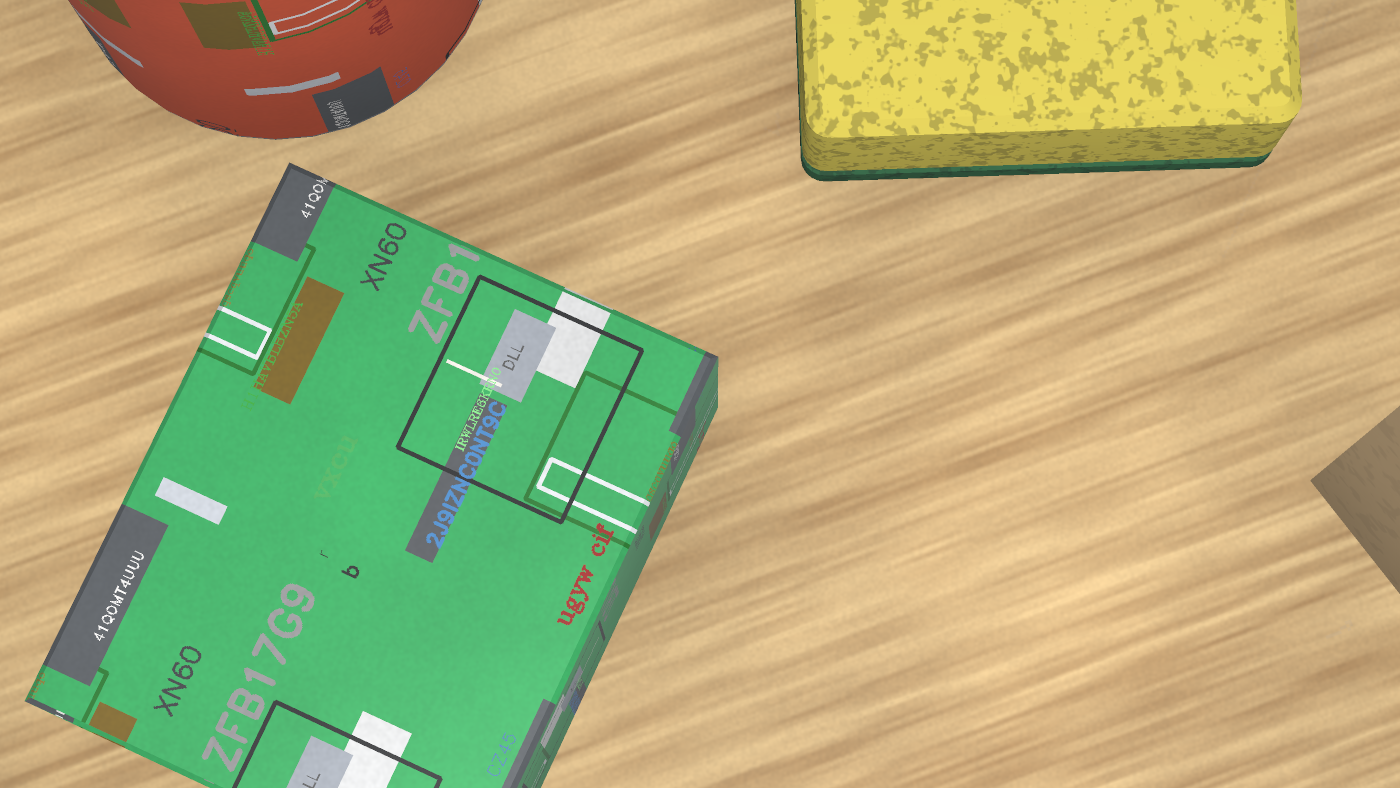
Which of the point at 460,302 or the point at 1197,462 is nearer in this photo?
the point at 460,302

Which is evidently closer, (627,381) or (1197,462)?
(627,381)

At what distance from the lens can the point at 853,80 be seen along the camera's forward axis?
1.666ft

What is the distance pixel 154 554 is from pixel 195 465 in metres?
0.013

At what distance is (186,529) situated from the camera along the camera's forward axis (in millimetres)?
482

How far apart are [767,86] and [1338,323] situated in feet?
0.308

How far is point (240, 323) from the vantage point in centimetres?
48.7

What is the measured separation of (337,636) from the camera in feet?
1.575

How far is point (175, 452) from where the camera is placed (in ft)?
1.589

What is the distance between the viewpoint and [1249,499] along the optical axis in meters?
0.529

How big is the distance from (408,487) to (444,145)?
0.075 meters

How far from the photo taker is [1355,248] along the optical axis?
535 mm

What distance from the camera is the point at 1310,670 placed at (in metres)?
0.525

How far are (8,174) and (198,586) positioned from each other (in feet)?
0.297

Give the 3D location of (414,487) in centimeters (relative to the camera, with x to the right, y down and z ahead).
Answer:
(-3.9, 1.3, 48.3)

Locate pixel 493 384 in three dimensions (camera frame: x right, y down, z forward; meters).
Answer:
(-0.028, -0.001, 0.486)

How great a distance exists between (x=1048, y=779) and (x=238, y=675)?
0.406 ft

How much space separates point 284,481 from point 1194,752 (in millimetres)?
142

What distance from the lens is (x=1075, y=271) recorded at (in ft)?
1.755

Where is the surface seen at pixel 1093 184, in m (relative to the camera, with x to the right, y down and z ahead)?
(0.060, -0.032, 0.537)
